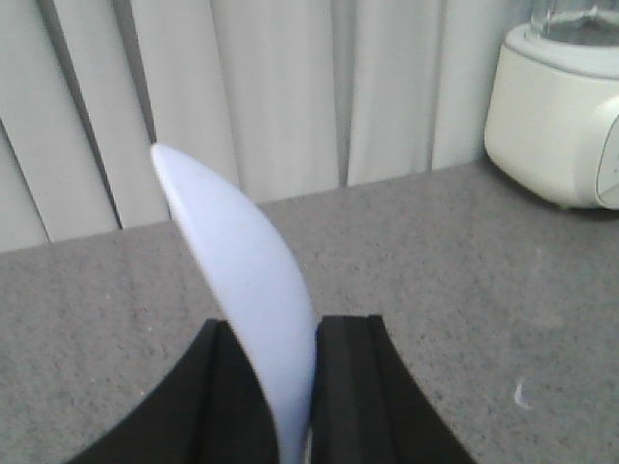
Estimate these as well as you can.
Prompt: how far away is the spot at x=147, y=344 from the camera in this shot
(Unit: centimetres)
Response: About 53.1cm.

Prompt: Estimate the camera's range to the spot at x=518, y=82. (Unit: centimetres)
Response: About 66.0cm.

Prompt: From where this photo was taken, how far away is the spot at x=465, y=40, in centimetres?
Response: About 69.2cm.

Prompt: Say the depth of the spot at x=548, y=116. (Unit: centimetres)
Response: About 62.9cm.

Prompt: What's the straight distance from the spot at x=597, y=244 over to the spot at x=564, y=39, in centimetres?
Response: About 22.8cm.

